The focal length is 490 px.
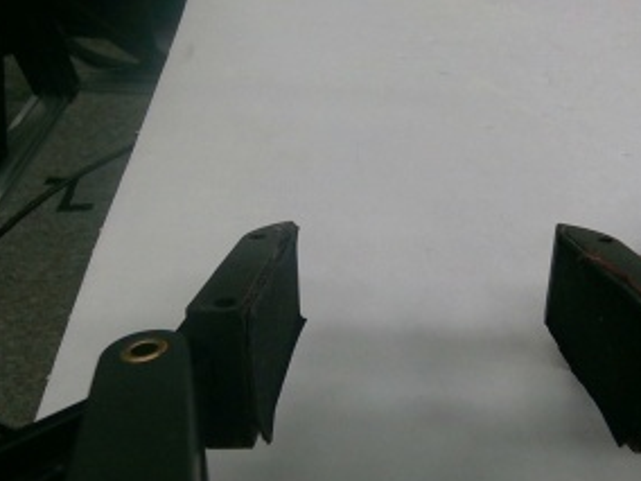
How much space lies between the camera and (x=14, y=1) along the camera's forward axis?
44.22 inches

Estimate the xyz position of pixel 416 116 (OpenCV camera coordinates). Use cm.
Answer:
(3.8, -4.9, 18.9)

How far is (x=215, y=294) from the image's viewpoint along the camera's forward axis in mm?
74

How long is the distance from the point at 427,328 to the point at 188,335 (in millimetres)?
76

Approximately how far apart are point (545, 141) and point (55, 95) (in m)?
1.39

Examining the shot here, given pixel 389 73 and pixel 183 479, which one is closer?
pixel 183 479

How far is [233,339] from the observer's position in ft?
0.23

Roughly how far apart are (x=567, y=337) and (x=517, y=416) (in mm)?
32

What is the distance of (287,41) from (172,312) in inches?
5.66

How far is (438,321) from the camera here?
131 mm

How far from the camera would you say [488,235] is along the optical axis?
0.15 metres

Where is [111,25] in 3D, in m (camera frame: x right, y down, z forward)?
(-0.484, -0.503, 1.198)

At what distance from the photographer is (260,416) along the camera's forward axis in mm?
76

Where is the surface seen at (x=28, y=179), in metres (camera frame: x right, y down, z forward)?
(-0.631, -0.133, 1.140)

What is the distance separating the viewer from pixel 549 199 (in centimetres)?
15.9

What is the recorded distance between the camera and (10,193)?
3.661 ft

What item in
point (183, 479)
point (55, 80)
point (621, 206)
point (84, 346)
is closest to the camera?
point (183, 479)

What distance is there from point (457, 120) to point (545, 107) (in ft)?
0.13

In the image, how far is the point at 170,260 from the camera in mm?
147

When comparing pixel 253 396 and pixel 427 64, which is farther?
pixel 427 64

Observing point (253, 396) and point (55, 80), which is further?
point (55, 80)

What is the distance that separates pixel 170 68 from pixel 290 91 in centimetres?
5.3

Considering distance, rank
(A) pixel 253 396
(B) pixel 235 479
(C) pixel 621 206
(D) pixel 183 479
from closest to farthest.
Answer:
(D) pixel 183 479 → (A) pixel 253 396 → (B) pixel 235 479 → (C) pixel 621 206
